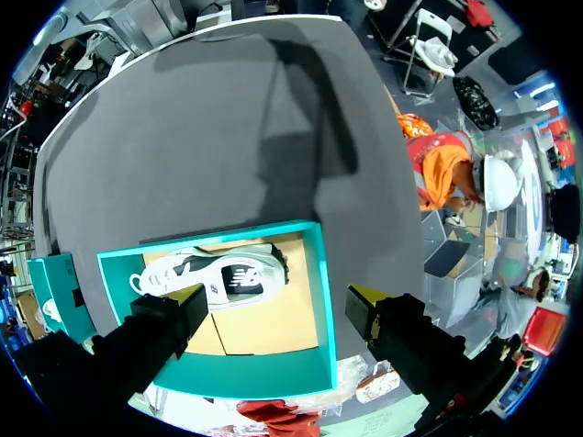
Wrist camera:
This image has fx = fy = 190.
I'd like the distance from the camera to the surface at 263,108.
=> 35.9 centimeters
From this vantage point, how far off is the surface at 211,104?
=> 35.1 centimeters
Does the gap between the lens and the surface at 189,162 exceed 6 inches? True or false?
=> true
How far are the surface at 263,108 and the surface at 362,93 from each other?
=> 23.9 centimeters
